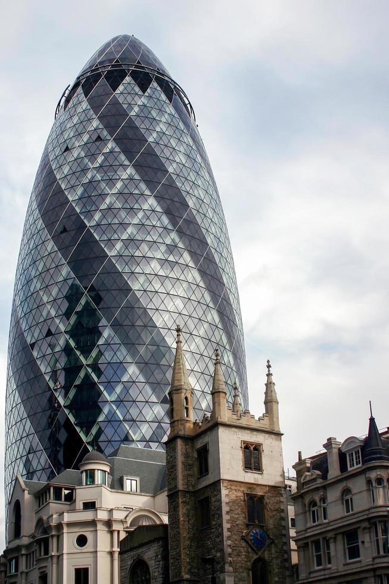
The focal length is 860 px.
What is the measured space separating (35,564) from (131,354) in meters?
19.0

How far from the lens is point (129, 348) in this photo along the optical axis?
69.1 m

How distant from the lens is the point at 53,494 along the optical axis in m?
56.9

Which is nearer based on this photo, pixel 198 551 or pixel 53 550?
pixel 198 551

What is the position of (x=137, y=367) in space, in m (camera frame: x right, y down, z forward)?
(-4.51, 6.05, 68.56)

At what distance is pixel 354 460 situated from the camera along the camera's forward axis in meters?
38.0

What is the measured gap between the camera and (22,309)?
75.8 metres

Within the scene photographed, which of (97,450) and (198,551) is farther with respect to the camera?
(97,450)

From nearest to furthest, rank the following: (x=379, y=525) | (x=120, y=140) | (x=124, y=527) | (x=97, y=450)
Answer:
(x=379, y=525) → (x=124, y=527) → (x=97, y=450) → (x=120, y=140)

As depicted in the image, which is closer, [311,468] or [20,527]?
[311,468]

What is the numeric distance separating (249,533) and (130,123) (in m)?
47.0

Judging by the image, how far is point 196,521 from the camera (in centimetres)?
4378

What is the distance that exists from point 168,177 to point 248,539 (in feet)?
139

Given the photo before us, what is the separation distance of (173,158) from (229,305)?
1462 centimetres

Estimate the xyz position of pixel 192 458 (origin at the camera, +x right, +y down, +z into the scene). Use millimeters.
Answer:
(-94, 8784, 45406)

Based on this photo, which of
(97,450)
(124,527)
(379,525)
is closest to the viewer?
(379,525)

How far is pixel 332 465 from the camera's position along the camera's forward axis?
39062mm

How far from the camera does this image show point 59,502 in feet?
185

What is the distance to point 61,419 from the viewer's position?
67.8 meters

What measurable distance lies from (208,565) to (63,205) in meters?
41.7

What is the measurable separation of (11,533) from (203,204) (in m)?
34.3

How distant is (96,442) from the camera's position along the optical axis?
66.0 meters

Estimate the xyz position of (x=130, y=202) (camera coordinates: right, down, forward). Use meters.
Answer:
(-5.56, -7.83, 75.12)
